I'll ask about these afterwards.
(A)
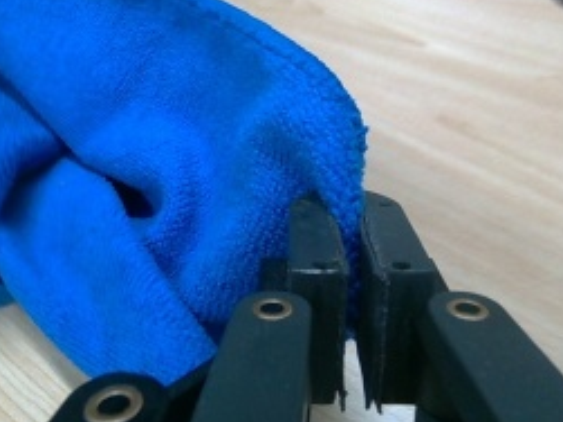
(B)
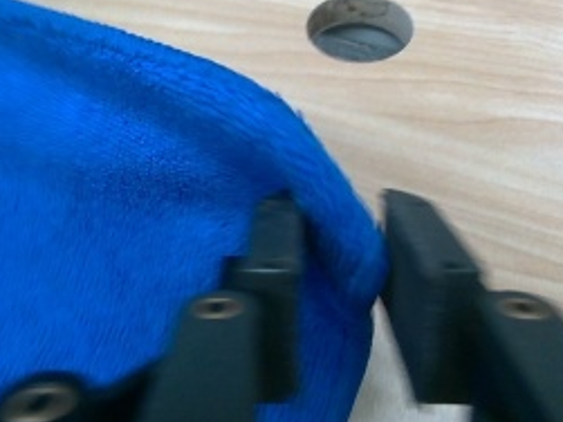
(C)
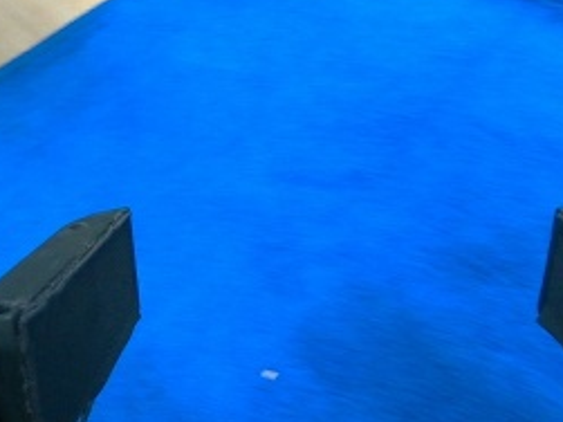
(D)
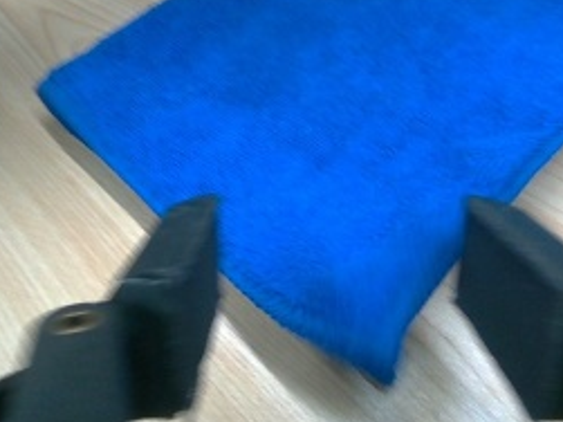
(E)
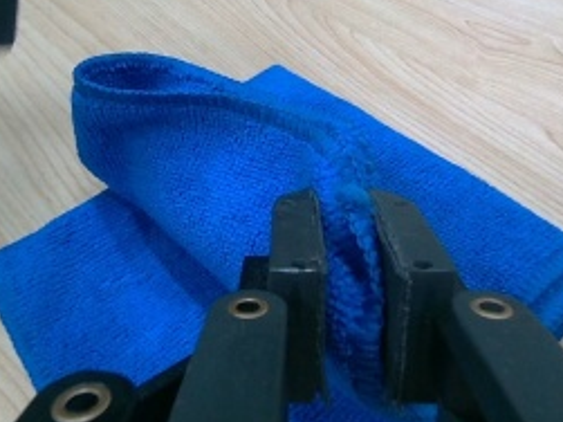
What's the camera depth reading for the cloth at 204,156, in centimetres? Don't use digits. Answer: twelve centimetres
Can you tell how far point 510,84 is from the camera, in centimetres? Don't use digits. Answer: twenty-two centimetres
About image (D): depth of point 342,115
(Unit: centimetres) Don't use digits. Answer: sixteen centimetres
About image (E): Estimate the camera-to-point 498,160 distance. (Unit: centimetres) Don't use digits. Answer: twenty centimetres
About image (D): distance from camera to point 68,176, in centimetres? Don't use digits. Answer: seventeen centimetres
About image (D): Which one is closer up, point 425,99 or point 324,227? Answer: point 324,227
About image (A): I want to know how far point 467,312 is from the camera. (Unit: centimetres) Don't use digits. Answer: seven centimetres
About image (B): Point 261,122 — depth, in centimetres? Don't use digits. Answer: twelve centimetres
